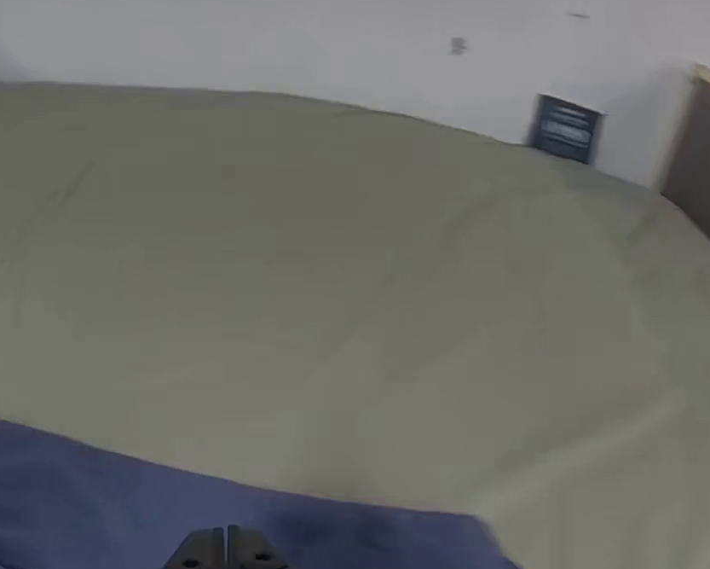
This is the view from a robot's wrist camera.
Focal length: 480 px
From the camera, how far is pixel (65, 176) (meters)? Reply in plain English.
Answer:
Measured from the camera, pixel (65, 176) is 0.633 m away.
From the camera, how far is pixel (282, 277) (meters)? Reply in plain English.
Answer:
Measured from the camera, pixel (282, 277) is 0.524 m away.
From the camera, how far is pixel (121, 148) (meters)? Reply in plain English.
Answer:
Measured from the camera, pixel (121, 148) is 0.733 m away.
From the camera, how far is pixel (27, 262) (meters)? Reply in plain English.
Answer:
Measured from the camera, pixel (27, 262) is 0.461 m away.
